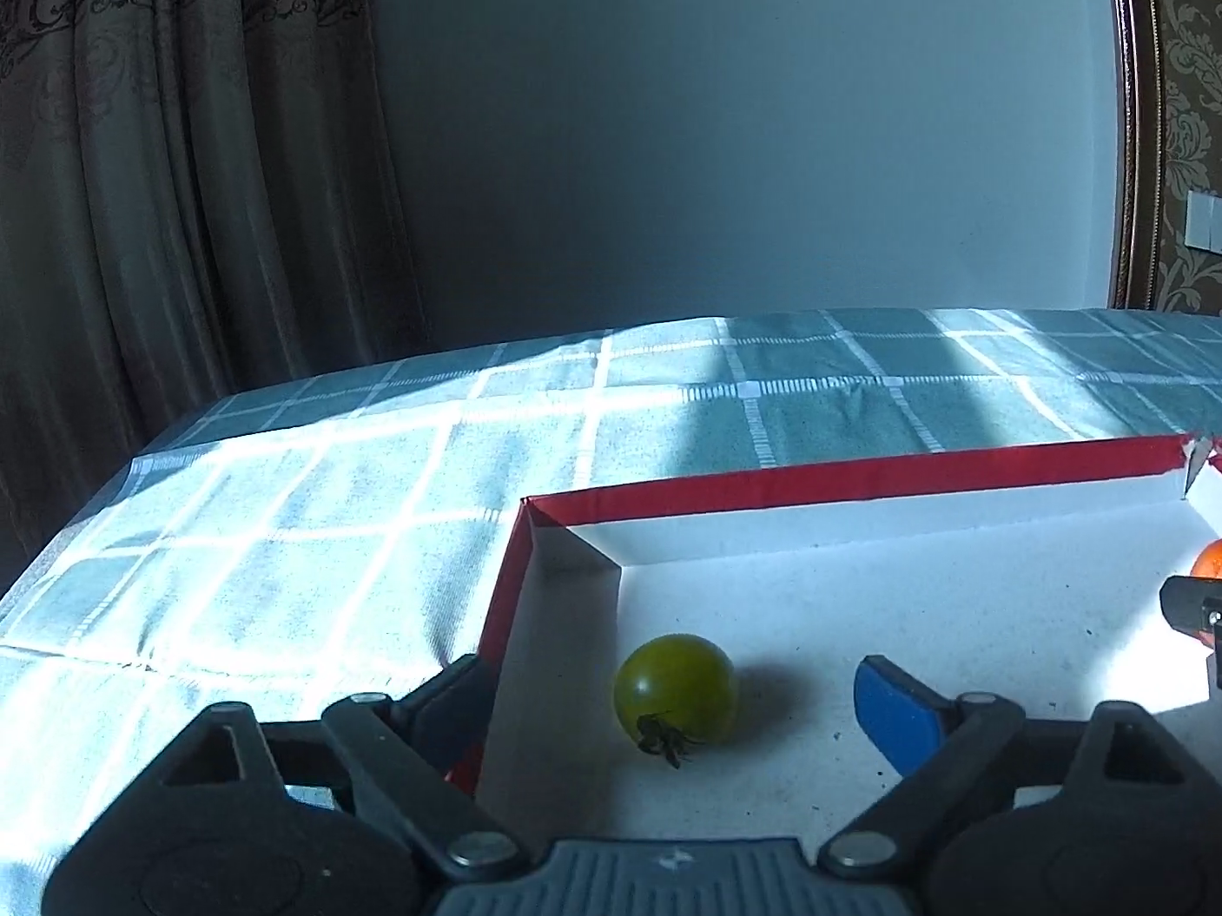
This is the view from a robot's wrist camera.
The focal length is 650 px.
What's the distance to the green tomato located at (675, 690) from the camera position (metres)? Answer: 0.163
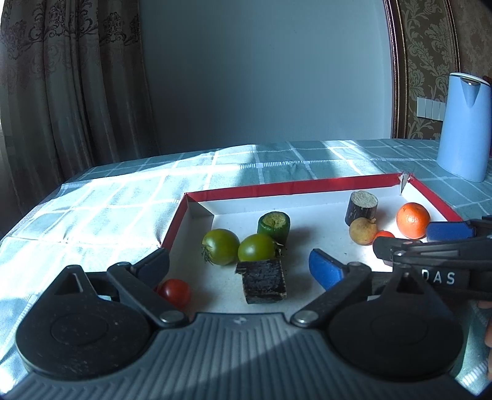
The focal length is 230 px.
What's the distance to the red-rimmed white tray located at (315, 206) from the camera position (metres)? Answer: 0.283
